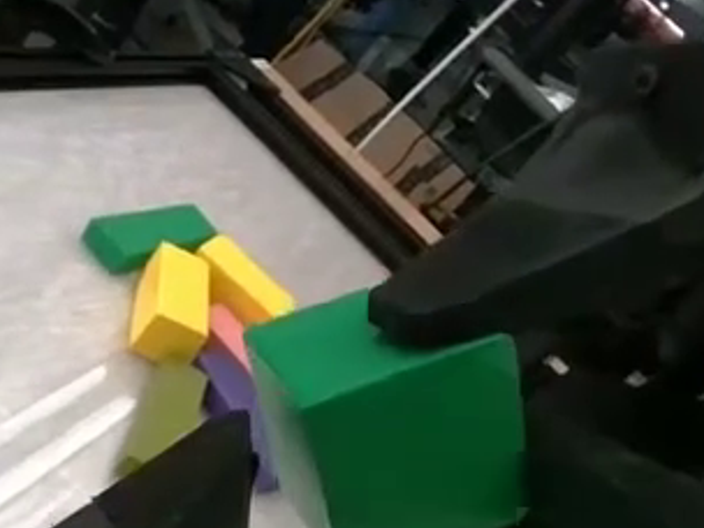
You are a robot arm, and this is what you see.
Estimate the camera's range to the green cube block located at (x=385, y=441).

10 centimetres

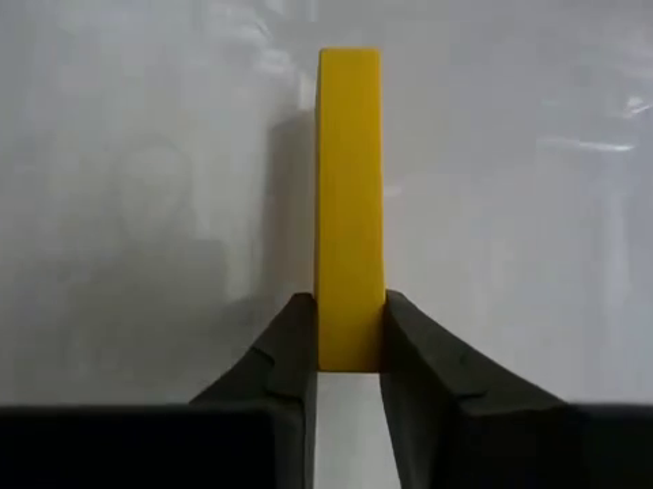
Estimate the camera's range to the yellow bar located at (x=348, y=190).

10 centimetres

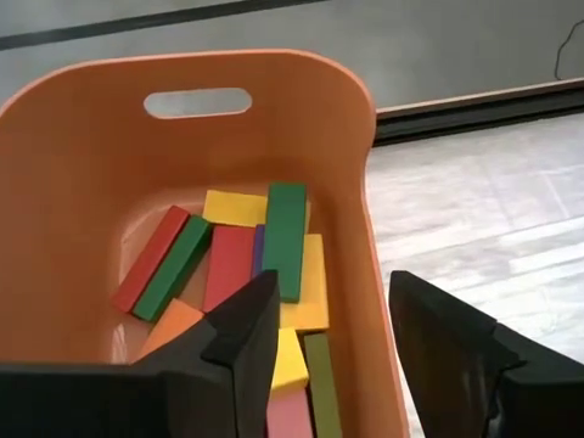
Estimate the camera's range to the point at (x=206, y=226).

27 centimetres

